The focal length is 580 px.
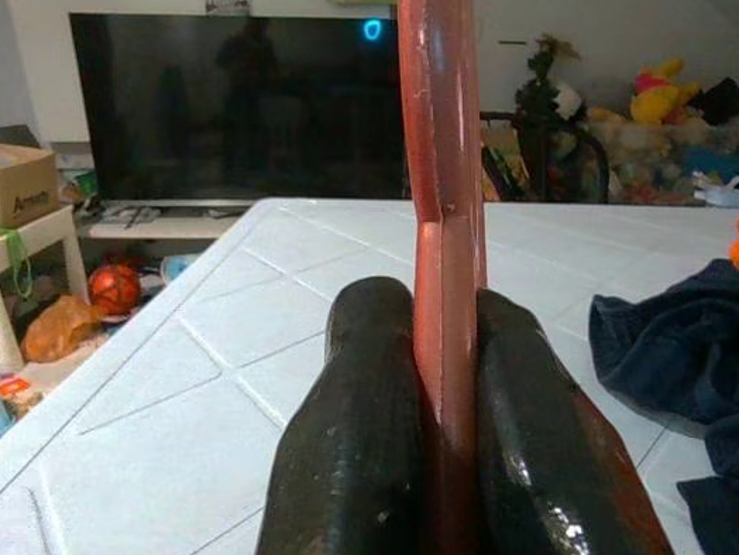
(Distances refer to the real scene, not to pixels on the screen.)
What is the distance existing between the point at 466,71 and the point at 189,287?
48.1cm

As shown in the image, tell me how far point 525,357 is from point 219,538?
0.733 feet

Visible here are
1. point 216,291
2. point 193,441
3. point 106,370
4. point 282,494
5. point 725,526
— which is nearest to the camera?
point 282,494

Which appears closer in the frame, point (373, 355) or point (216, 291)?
point (373, 355)

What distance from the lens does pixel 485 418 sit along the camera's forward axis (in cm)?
6.6

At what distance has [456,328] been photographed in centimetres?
7.3

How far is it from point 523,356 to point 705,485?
0.242m

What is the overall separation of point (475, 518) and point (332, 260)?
20.90 inches

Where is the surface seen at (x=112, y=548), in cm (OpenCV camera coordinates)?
(-10.9, 11.5, 24.5)

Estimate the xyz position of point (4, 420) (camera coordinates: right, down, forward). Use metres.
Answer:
(-0.920, 0.360, 1.473)

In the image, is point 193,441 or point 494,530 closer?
point 494,530

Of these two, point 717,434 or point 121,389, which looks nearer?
point 717,434

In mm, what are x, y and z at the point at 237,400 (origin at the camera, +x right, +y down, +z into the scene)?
(-80, 75, 350)

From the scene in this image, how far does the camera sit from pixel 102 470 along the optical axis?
0.292 metres

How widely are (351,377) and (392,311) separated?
1.7cm

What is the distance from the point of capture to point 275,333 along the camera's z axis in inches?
17.05

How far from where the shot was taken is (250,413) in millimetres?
337

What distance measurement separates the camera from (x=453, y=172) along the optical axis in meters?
0.077

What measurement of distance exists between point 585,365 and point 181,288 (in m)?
0.350

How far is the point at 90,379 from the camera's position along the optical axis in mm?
374

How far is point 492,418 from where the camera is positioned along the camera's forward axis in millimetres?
64

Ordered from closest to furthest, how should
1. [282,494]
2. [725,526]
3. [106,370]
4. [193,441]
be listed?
1. [282,494]
2. [725,526]
3. [193,441]
4. [106,370]

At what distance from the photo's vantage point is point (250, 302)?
0.490 m
